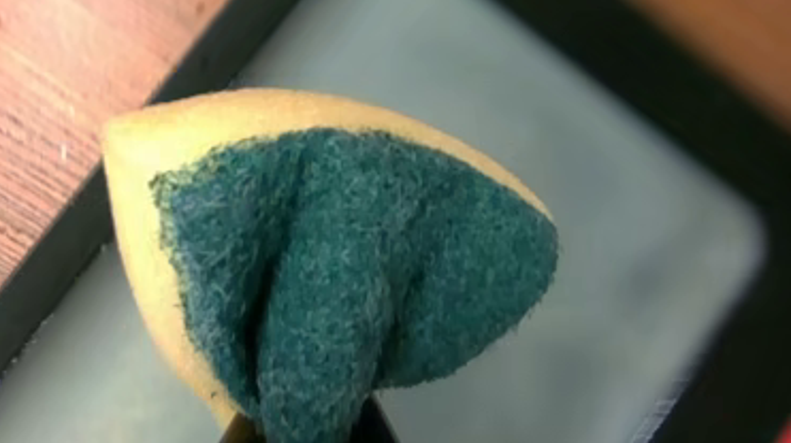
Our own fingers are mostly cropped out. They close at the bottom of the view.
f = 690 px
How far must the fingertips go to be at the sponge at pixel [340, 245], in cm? It's 3.2 centimetres.
